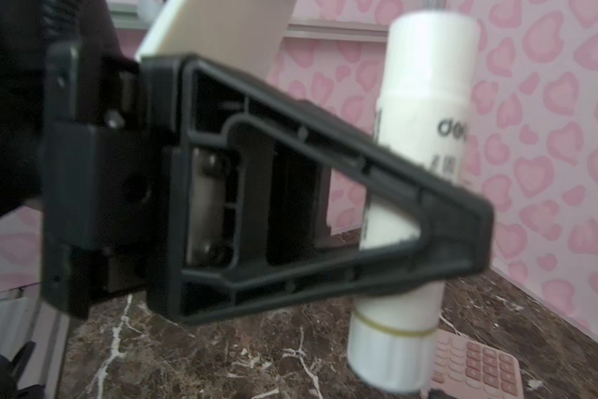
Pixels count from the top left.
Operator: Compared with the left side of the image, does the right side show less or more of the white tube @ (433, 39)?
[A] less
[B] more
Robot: B
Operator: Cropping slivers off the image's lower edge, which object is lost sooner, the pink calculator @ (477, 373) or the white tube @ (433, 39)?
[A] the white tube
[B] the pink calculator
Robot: B
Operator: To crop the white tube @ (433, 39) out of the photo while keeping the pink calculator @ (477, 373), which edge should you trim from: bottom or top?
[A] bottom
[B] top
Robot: B
